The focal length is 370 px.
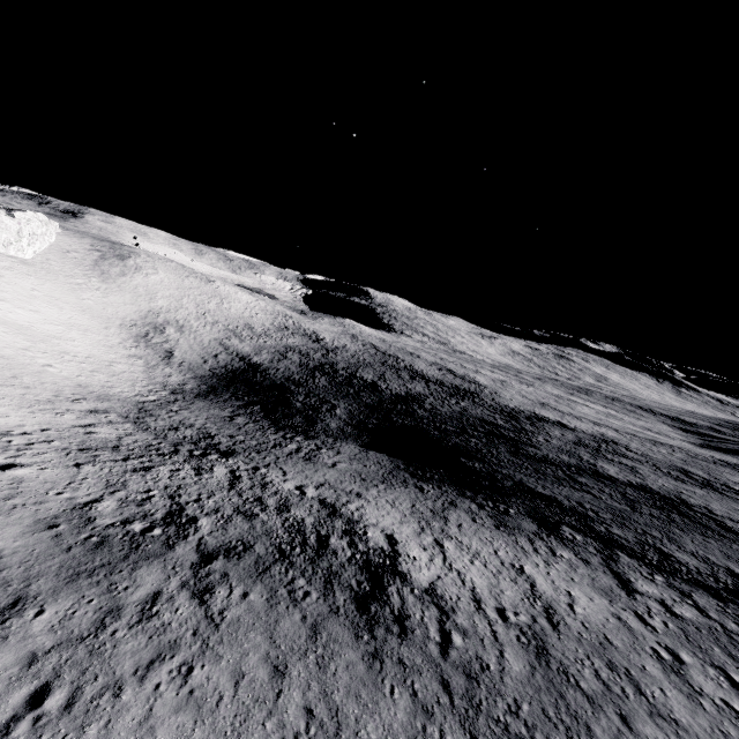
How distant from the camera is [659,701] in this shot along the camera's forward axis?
38.7ft

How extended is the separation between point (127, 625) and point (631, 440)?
75847 mm

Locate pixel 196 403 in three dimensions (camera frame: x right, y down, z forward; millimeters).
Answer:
(-22921, 4523, 49062)

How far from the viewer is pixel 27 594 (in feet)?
34.9

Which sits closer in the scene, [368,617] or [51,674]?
[51,674]

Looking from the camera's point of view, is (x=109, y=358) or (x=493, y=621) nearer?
(x=493, y=621)

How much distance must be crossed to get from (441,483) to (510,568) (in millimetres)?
13393

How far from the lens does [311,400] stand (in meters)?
58.7

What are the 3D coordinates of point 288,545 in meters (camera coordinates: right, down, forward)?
(-3.73, 8.07, 16.94)

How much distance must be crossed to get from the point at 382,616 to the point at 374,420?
129 ft

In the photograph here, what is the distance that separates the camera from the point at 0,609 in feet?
32.5

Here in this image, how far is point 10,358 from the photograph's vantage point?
128ft

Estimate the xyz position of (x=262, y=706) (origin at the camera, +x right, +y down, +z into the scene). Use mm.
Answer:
(-2581, 8134, 8930)

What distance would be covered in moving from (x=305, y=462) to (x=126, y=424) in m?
16.5

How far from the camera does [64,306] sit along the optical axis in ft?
198

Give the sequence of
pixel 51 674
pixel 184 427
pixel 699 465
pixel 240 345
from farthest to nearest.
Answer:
pixel 240 345
pixel 699 465
pixel 184 427
pixel 51 674

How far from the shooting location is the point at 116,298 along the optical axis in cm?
7262

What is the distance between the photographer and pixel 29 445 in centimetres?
2203

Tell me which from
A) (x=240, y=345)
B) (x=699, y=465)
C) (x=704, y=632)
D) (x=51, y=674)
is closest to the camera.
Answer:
(x=51, y=674)

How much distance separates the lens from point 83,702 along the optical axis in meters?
8.06

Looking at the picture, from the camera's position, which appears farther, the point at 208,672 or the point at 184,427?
the point at 184,427

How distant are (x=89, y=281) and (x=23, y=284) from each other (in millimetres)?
15264

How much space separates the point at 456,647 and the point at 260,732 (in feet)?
22.5
